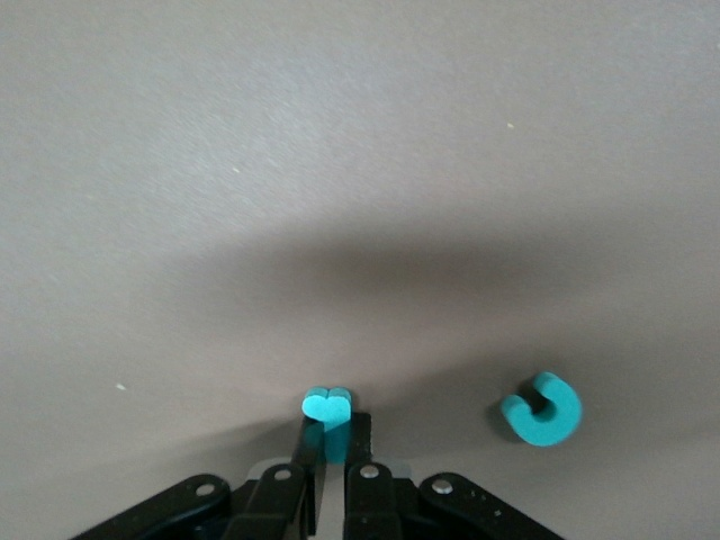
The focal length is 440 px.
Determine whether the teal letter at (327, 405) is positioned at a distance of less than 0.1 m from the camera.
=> nope
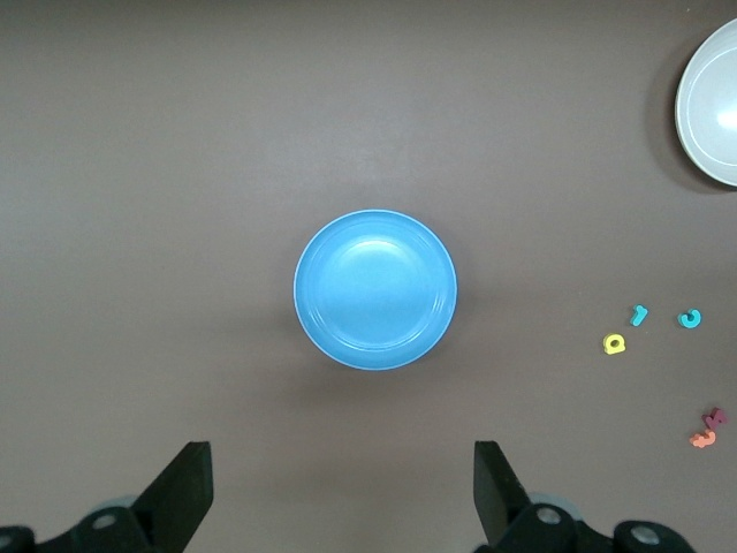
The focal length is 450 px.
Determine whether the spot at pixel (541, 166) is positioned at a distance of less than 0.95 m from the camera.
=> yep
